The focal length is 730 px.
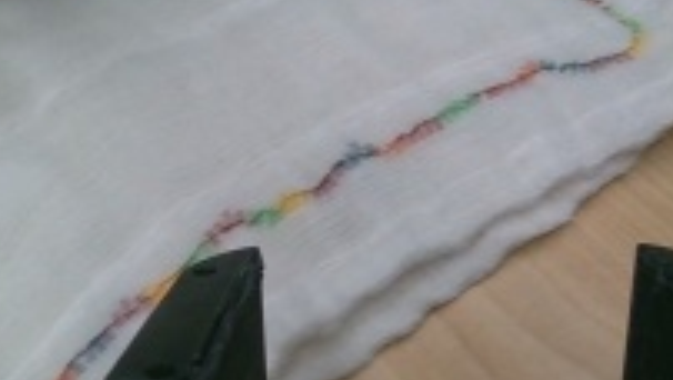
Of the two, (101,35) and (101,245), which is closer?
(101,245)

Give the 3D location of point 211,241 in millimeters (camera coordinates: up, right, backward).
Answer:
(-12, -28, -169)

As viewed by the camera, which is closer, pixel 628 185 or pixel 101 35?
pixel 628 185

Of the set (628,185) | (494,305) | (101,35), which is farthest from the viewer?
(101,35)

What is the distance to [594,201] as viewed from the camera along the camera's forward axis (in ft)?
0.597

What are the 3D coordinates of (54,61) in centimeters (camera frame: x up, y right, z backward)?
(3.4, -7.5, -20.3)

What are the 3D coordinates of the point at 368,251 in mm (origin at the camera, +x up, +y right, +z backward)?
(-15, 8, -167)

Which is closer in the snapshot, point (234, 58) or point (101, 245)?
point (101, 245)

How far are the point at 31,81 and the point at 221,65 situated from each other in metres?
0.050

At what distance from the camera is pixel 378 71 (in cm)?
20.0

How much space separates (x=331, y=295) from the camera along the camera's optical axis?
162 millimetres

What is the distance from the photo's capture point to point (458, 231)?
6.70 inches

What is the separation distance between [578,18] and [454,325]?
10.4 centimetres

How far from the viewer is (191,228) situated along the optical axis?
172 mm

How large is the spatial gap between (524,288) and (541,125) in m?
0.047

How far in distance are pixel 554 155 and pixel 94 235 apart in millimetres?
115

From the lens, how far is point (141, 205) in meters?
0.178

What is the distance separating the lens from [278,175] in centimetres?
18.0

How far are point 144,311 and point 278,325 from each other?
0.029 metres

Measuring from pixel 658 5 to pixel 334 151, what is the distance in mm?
107

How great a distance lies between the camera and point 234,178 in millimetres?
180

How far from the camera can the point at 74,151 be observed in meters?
0.187

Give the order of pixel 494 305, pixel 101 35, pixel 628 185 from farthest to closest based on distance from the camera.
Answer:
1. pixel 101 35
2. pixel 628 185
3. pixel 494 305
